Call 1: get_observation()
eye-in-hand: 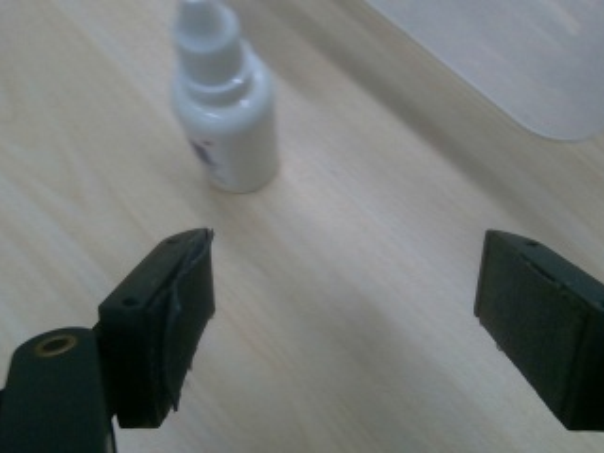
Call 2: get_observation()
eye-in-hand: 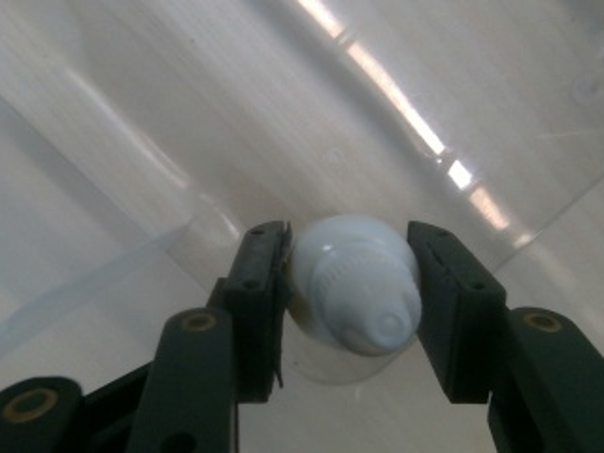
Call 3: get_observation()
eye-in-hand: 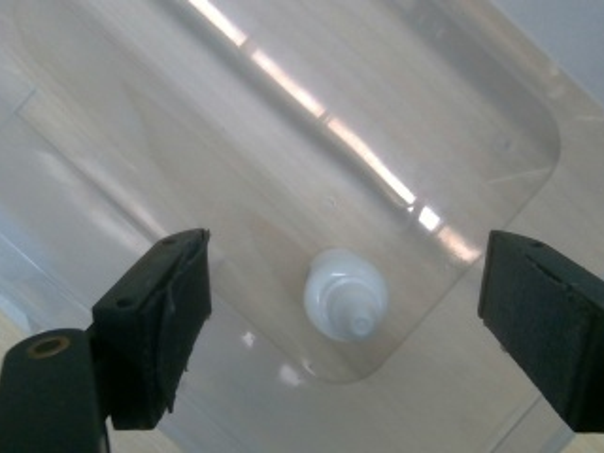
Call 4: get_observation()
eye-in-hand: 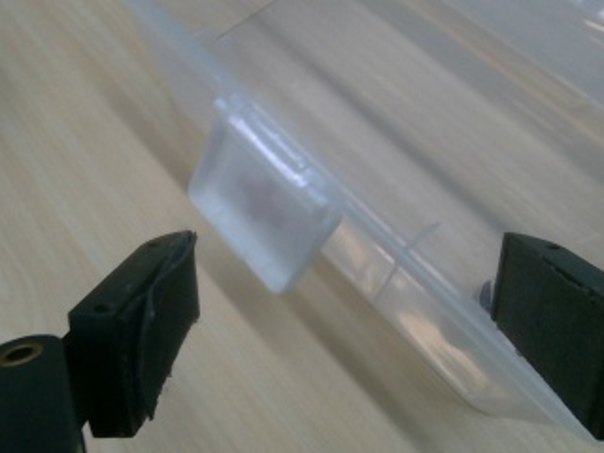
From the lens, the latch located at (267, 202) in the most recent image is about 174 mm away.
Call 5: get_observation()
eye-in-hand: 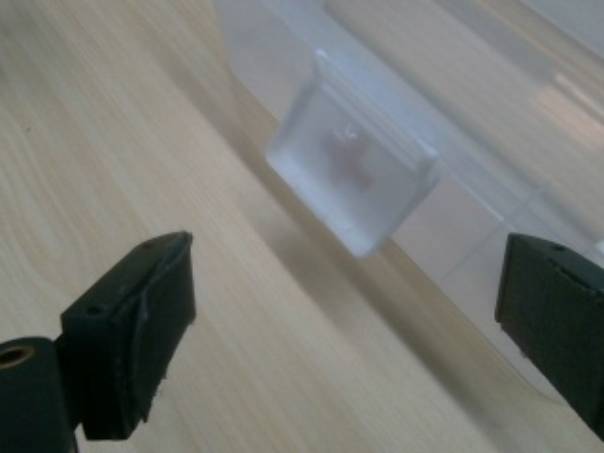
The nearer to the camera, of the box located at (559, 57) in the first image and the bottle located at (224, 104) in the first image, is the bottle.
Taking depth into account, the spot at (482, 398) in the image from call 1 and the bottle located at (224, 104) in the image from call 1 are 132 mm apart.
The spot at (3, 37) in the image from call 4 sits 305 mm from the camera.
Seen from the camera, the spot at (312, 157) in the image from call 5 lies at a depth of 177 mm.
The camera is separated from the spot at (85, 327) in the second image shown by 168 mm.
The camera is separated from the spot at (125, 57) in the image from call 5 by 281 mm.
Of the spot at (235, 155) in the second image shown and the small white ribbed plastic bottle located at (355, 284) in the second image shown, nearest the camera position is the small white ribbed plastic bottle located at (355, 284) in the second image shown.
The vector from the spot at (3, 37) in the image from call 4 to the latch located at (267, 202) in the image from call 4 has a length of 279 mm.
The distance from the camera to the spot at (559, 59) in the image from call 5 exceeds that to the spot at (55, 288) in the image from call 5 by 69 mm.
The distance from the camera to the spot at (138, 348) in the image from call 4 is 70 mm.
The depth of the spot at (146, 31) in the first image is 181 mm.
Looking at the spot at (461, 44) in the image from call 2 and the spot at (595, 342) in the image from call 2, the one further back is the spot at (595, 342) in the image from call 2.
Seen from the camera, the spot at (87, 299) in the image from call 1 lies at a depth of 149 mm.
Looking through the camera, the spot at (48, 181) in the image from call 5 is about 242 mm away.
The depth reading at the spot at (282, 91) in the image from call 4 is 281 mm.
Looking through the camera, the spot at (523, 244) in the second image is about 156 mm away.
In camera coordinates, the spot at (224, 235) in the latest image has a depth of 229 mm.
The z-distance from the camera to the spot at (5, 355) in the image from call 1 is 143 mm.
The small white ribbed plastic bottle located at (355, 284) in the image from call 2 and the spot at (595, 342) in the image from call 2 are 145 mm apart.
